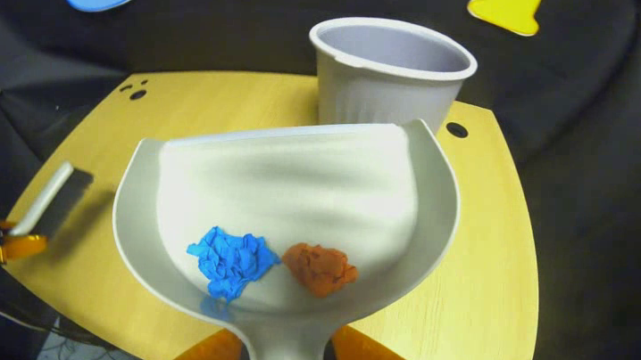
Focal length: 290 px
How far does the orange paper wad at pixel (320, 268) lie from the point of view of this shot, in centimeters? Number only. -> 15.4
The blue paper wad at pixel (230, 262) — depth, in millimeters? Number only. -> 155
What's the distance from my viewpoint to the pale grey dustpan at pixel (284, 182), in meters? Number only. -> 0.180
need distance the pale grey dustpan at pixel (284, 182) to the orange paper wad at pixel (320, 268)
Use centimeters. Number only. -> 6.5
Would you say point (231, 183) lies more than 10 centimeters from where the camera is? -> Yes
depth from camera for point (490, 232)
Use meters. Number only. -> 0.312
